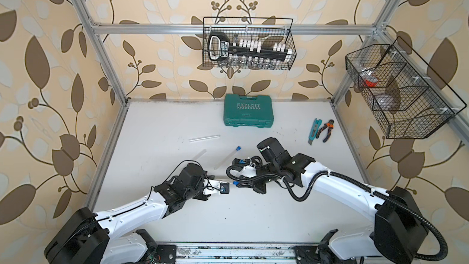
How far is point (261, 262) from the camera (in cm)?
75.0
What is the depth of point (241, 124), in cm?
108.9
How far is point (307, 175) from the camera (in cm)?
56.9
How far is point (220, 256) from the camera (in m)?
0.768
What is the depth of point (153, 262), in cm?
72.5
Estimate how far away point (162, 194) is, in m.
0.619
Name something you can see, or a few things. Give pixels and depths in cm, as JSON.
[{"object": "green plastic tool case", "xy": [260, 114], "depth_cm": 111.0}, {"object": "teal utility knife", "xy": [316, 124], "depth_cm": 111.2}]
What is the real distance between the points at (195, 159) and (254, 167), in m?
0.371
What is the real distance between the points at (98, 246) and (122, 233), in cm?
7.7
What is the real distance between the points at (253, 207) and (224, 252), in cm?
19.6
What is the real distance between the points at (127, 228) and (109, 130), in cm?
76.2
